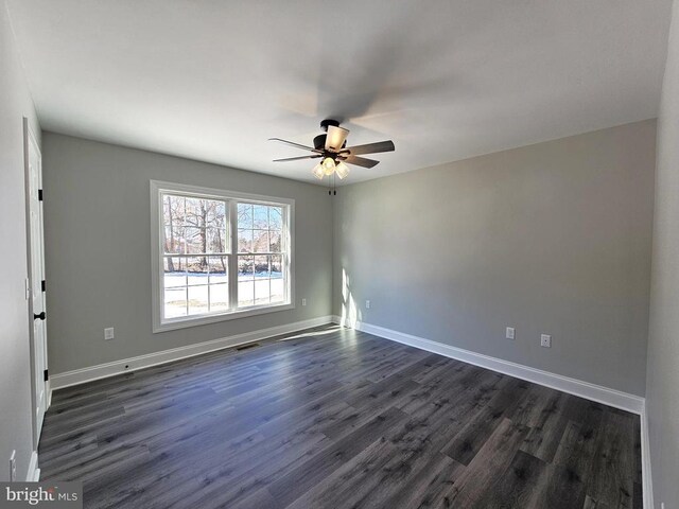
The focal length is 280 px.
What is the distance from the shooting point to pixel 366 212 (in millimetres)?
4672

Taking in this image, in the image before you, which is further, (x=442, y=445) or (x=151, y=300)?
(x=151, y=300)

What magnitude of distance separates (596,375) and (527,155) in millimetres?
2263

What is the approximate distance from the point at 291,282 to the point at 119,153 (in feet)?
9.11

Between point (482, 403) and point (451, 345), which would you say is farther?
point (451, 345)

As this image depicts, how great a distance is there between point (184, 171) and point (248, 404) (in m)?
2.83

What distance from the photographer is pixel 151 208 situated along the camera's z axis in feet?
10.9

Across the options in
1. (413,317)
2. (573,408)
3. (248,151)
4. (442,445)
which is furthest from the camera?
(413,317)

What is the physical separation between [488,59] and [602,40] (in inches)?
21.3

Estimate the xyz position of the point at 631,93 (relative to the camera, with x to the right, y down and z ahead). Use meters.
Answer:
(2.07, -1.14, 2.00)

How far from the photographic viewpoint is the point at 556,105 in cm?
219

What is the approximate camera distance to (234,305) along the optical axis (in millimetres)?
4102

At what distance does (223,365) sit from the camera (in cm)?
336

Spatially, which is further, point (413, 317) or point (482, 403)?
point (413, 317)

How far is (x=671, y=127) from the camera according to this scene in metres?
1.42

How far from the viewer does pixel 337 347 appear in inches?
157

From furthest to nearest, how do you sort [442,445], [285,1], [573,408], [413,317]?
[413,317] → [573,408] → [442,445] → [285,1]

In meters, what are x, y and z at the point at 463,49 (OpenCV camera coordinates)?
(0.69, -1.15, 1.58)

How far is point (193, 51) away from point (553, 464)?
3402 millimetres

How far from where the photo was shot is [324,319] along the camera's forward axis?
5207 millimetres

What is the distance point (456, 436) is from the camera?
2148 mm

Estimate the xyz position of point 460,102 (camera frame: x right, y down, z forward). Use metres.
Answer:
(0.92, -1.16, 2.15)

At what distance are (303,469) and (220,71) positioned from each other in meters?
2.60
